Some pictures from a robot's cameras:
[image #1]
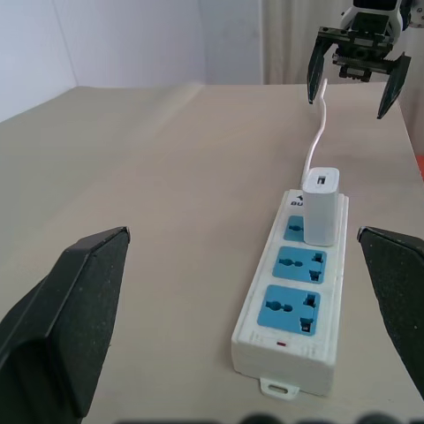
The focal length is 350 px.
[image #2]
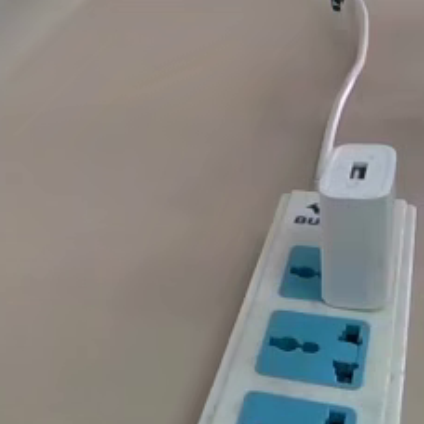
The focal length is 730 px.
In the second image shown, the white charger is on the right.
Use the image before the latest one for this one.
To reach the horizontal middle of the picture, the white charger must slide left.
